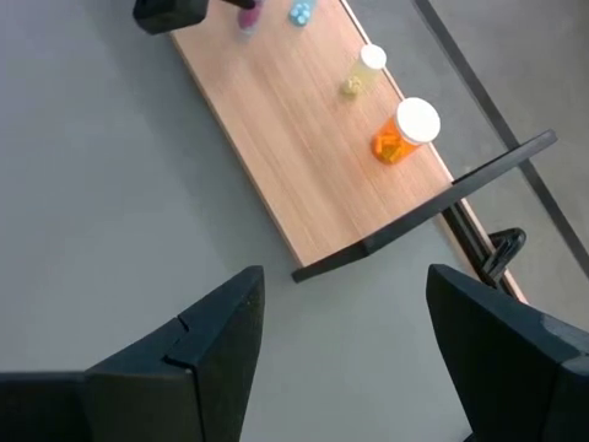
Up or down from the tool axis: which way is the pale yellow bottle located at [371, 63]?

It's up.

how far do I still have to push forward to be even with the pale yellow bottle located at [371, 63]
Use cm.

30.6 cm.

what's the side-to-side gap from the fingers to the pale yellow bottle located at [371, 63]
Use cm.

Should be 4.1 cm to the right.

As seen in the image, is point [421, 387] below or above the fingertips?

In the image, point [421, 387] is below the fingertips.

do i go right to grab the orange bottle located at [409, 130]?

yes

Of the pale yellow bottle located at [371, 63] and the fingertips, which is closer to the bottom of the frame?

The fingertips are nearer the bottom of the frame than the pale yellow bottle located at [371, 63].

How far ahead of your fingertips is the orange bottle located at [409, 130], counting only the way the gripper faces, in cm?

Close to 27.0 cm.

